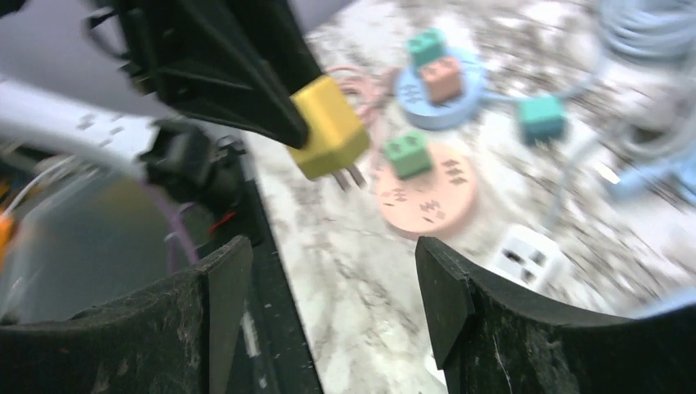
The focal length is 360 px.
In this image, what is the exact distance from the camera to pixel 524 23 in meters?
0.465

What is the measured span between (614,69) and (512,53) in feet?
0.373

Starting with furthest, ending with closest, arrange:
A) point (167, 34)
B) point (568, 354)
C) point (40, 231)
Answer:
point (40, 231), point (167, 34), point (568, 354)

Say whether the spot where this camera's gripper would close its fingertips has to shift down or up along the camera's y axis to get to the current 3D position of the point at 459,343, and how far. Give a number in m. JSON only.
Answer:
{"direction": "down", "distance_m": 0.020}

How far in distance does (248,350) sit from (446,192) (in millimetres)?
292

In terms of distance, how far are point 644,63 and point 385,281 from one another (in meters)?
0.360

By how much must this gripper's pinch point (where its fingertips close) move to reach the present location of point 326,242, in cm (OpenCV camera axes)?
(-2.3, 3.5, 29.2)

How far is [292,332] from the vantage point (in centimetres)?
40.7

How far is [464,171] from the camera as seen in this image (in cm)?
37.8

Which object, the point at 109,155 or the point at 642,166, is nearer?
the point at 642,166

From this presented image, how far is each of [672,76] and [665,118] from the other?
0.321 feet

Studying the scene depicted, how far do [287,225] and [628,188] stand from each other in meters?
0.371

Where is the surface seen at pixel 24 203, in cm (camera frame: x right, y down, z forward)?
(-72.2, 0.8, 77.7)

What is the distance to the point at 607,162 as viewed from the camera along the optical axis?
0.351 m

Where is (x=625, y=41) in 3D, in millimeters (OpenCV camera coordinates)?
(291, -167, 371)

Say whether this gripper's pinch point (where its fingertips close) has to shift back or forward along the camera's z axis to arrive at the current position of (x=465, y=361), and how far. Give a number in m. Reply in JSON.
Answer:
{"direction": "back", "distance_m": 0.059}

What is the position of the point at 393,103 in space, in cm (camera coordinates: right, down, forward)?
(5.9, -13.2, 49.3)

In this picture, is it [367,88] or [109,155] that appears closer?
[109,155]

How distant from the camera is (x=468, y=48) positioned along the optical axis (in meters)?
0.485

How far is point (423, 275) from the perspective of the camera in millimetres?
135

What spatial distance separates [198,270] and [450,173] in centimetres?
32.2

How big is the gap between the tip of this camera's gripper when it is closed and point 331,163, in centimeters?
5.2

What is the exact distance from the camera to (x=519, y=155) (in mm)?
391

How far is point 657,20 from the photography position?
0.351 metres

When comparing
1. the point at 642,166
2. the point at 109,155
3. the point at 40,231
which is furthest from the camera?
the point at 40,231

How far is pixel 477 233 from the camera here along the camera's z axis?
1.223 ft
